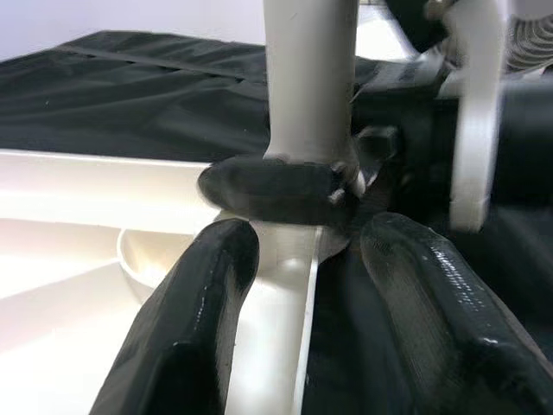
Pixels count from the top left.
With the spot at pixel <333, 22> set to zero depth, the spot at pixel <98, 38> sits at 15.4 inches.
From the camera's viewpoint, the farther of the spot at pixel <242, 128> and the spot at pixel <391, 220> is the spot at pixel <242, 128>.
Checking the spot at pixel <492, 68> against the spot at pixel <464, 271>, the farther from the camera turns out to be the spot at pixel <492, 68>.
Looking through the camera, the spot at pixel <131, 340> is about 2.4 inches away.
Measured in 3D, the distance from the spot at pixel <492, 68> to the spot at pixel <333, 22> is 2.2 inches.
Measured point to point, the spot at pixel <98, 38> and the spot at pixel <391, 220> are 22.8 inches apart.
